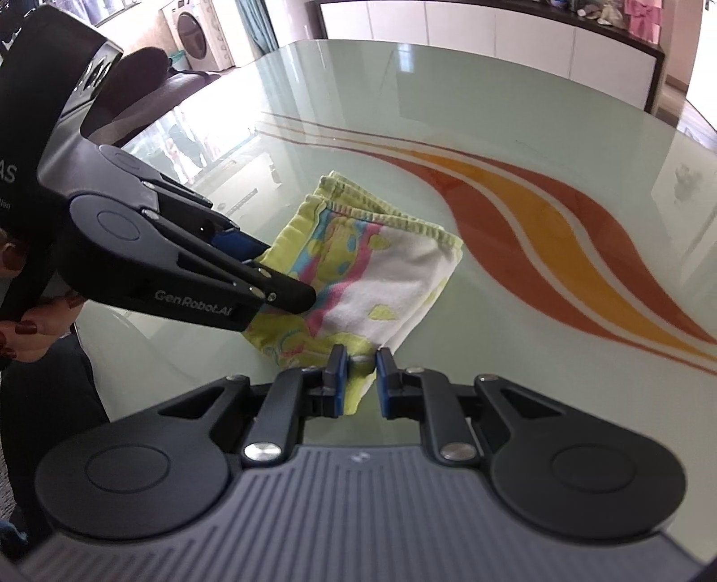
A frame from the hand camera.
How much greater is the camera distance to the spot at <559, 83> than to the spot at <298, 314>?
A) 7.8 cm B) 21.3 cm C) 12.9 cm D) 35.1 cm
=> B)
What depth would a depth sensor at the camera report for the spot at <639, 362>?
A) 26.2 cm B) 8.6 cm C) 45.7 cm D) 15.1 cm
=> D)
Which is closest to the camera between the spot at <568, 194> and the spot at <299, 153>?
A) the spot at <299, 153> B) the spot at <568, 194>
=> B)
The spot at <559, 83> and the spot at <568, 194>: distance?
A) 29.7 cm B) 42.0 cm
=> A)
